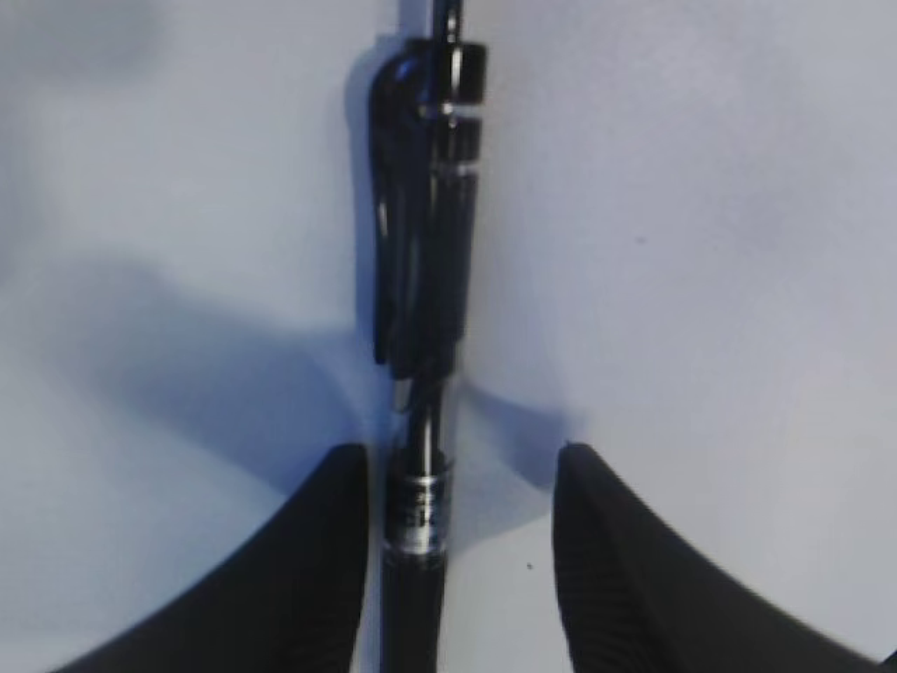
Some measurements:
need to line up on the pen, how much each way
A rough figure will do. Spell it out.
Left by zero inches, up by three inches.
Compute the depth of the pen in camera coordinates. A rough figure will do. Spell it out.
Three inches.
